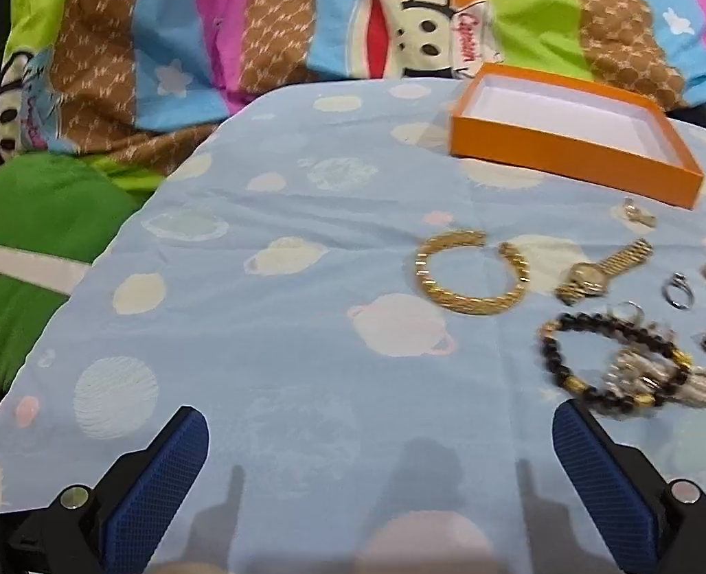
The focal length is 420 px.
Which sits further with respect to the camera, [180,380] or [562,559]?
[180,380]

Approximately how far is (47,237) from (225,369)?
0.356 m

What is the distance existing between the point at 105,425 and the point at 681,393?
10.00 inches

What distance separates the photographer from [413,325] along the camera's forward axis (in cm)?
19.1

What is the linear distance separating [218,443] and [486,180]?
0.236 metres

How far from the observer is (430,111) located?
0.377 metres

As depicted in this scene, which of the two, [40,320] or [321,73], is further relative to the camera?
[321,73]

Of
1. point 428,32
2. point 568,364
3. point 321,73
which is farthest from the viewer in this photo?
point 321,73

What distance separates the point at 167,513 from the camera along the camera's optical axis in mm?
82

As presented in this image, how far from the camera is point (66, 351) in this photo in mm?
190

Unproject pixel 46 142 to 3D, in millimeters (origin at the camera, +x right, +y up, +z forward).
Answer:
(-394, 181, 411)

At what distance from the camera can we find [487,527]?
12.2 centimetres

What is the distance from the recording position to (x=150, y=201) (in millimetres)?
297

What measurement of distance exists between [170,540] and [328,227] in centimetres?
18.7

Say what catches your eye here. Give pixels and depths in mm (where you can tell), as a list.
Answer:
- empty orange box [576,139]
- silver ring [677,291]
- green cushion [27,262]: 364 mm
- gold watch [604,263]: 209 mm
- gold bracelet [470,272]
- black bead bracelet [610,362]

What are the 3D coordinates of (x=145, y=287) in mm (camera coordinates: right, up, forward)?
(-120, 0, 223)

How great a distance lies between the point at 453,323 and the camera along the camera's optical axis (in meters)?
0.190

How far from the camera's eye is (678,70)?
1.324 ft
